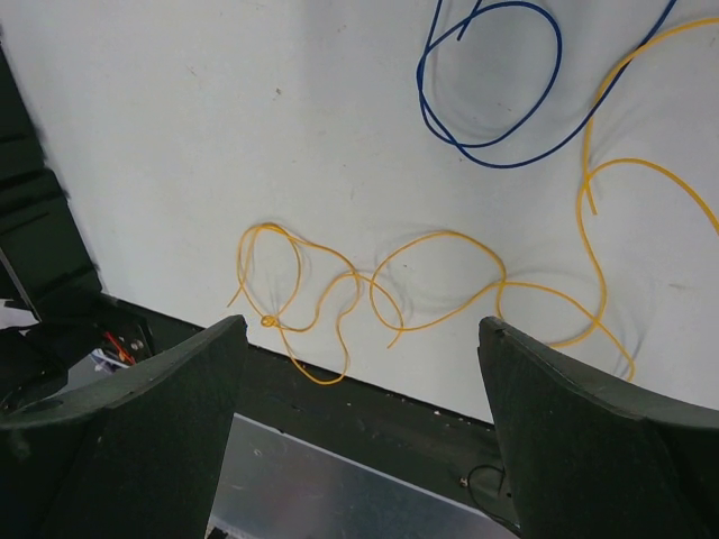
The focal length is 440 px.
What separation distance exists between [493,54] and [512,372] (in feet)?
0.583

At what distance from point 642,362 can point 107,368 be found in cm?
64.7

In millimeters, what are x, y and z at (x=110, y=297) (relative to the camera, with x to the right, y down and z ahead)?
(-300, 29, 515)

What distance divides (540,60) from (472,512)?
41.2 centimetres

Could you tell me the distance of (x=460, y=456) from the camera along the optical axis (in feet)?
1.309

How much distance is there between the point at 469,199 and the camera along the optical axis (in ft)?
0.883

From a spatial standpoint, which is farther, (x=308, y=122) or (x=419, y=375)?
(x=419, y=375)

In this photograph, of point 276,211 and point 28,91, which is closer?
point 276,211

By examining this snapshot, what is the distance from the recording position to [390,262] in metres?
0.319

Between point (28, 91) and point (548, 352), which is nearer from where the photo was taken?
point (548, 352)

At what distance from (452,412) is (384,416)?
0.068m

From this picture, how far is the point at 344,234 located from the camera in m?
0.323

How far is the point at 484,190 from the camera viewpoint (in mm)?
262

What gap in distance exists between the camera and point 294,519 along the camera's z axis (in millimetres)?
625

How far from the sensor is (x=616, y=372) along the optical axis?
0.947 ft

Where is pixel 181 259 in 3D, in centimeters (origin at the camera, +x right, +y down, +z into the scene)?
(-17.5, -1.2, 42.0)

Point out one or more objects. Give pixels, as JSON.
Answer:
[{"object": "yellow-orange cable", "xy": [438, 241]}]

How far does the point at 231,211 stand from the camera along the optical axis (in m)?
0.358
